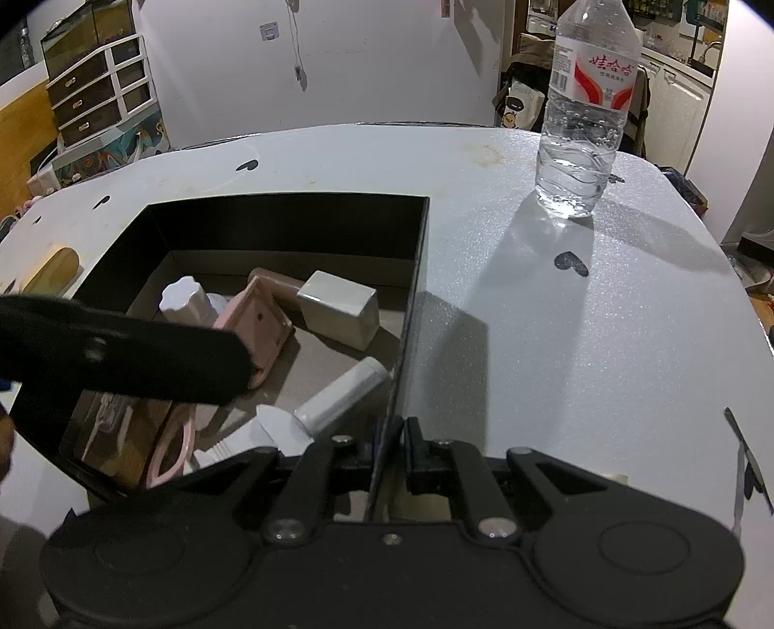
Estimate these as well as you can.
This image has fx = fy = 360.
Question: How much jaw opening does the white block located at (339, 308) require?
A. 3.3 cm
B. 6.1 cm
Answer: A

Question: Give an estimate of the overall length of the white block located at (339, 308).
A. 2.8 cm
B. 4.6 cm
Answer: B

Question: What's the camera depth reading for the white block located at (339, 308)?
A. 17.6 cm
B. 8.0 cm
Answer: A

